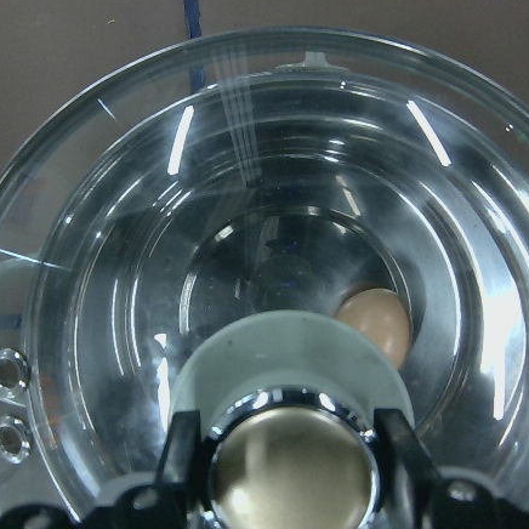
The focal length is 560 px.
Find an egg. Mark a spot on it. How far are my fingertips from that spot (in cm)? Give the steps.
Where the fingertips would meet: pixel (286, 444), depth ≈ 16.0 cm
Egg: pixel (375, 311), depth ≈ 28.6 cm
Ahead = object depth - fingertip depth = 28.6 - 16.0 = 12.6 cm
Right of the fingertips ≈ 5.4 cm
Down from the fingertips ≈ -2.1 cm
Distance = √(ahead² + right² + down²) = √(12.6² + 5.4² + (-2.1)²) = 13.9 cm
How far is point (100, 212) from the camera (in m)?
0.223
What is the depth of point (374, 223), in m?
0.268
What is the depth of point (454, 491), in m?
0.109
